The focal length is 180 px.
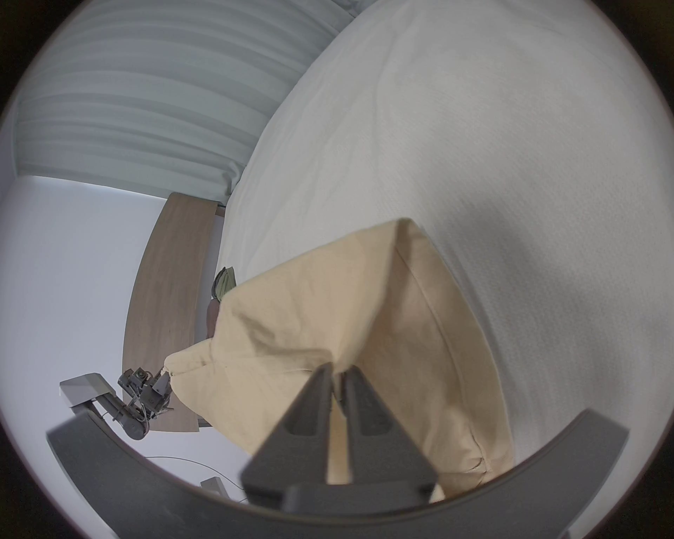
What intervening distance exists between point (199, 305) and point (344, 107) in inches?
44.55

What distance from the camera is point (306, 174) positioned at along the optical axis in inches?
9.84

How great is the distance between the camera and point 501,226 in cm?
7.1

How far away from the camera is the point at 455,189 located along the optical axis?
0.09 metres

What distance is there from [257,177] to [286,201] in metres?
0.40

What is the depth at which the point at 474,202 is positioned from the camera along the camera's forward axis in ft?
0.27

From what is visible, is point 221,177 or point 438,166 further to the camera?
point 221,177

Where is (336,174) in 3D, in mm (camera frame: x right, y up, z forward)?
(0, 106, 188)

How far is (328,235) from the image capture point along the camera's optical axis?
182mm

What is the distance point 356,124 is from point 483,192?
0.553 ft

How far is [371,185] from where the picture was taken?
0.14 metres

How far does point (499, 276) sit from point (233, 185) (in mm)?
1507

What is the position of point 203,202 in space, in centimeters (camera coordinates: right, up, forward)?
(-102.0, 51.3, 114.9)

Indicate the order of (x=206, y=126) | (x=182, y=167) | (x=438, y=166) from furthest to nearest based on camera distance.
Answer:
(x=182, y=167) > (x=206, y=126) > (x=438, y=166)

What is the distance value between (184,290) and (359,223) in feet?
3.75

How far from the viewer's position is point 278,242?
0.28 m

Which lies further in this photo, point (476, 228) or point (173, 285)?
point (173, 285)

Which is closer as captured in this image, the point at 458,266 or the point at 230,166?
the point at 458,266

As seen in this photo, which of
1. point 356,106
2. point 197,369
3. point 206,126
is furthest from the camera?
point 206,126

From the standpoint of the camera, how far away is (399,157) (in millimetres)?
124

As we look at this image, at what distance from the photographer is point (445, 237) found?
94mm

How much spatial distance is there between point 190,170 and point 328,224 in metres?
1.39

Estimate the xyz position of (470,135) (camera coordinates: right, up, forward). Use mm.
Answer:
(85, 85, 82)
